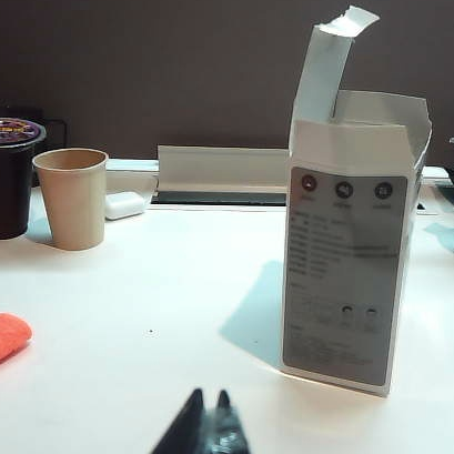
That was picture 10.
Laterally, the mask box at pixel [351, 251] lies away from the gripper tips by 0.066 m right.
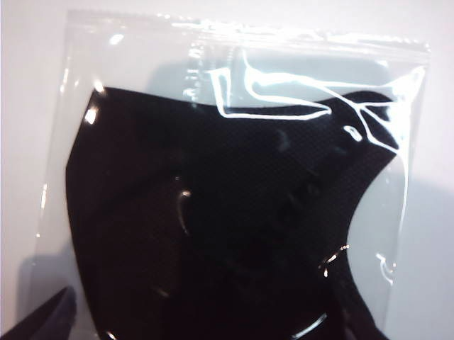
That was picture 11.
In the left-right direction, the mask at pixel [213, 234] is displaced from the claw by 0.003 m right.
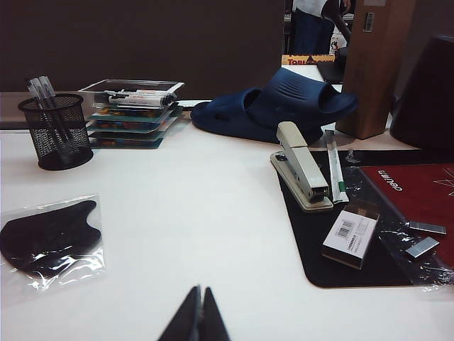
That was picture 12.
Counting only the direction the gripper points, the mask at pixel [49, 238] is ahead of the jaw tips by 0.202 m.
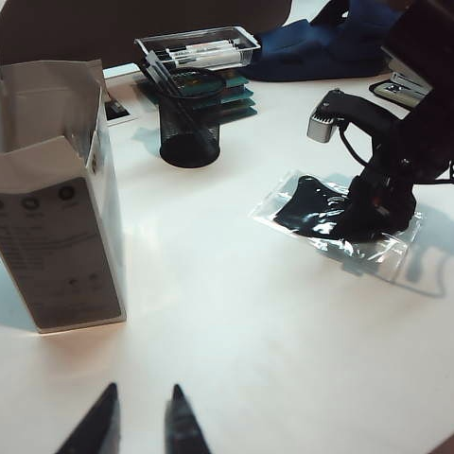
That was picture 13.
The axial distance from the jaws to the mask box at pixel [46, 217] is 0.193 m.
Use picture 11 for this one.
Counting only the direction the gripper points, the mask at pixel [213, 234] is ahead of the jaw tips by 0.012 m.
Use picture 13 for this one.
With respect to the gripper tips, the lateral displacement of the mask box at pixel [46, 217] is 0.087 m left.
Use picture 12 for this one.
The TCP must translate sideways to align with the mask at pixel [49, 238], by 0.197 m left.
